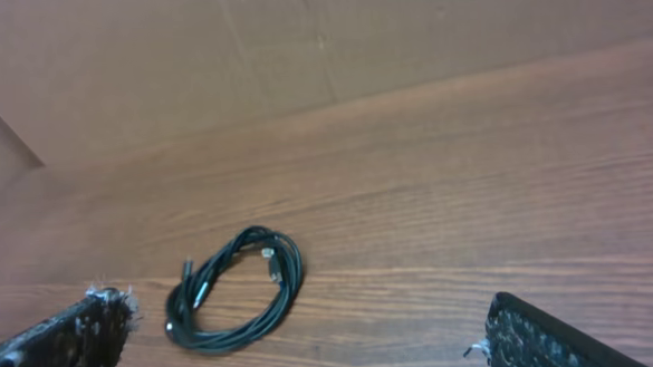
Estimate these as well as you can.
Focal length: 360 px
<question>How much distance separates the camera from the point at 93,26? Answer in cm.</question>
<answer>64.8</answer>
<question>Estimate the real-world distance between the point at 344,40 and the point at 152,338. Answer in cm.</question>
<answer>50.0</answer>
<question>Where along the depth axis is the point at 344,40, counting from the camera? Answer in cm.</question>
<answer>59.2</answer>
<question>Is the point at 200,80 more in the foreground than the point at 485,47? (Y/N)</question>
<answer>N</answer>
<question>30 centimeters — is the point at 300,203 closer than that to the camera? (Y/N)</question>
<answer>N</answer>
<question>what is distance of the point at 176,143 to the camera
Answer in cm.</question>
<answer>75.7</answer>
